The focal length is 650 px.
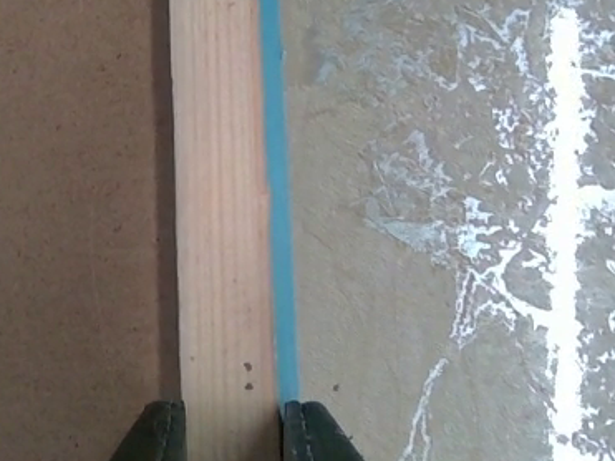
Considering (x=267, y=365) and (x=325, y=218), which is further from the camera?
(x=325, y=218)

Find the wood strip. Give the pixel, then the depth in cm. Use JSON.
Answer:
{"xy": [219, 145], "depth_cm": 10.5}

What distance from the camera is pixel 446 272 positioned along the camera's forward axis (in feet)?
0.575

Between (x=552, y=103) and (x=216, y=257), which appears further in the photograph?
(x=552, y=103)

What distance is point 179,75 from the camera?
10.7 cm

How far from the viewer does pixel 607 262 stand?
0.578 feet

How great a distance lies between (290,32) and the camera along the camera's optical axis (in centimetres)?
18.3

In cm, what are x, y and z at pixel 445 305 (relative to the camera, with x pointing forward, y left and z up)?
(17.4, -3.5, -1.9)

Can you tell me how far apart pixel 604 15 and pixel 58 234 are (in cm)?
15.7

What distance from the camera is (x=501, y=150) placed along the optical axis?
0.589ft

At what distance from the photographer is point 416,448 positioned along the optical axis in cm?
17.0

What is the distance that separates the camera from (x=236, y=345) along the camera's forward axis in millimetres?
99

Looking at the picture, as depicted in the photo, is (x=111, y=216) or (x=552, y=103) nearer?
(x=111, y=216)

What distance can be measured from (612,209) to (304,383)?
92mm

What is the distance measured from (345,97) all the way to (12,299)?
10.3 centimetres

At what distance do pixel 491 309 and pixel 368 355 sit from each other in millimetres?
34

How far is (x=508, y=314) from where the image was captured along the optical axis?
0.174 metres

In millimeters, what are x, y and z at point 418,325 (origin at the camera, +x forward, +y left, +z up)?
(174, -28, -25)
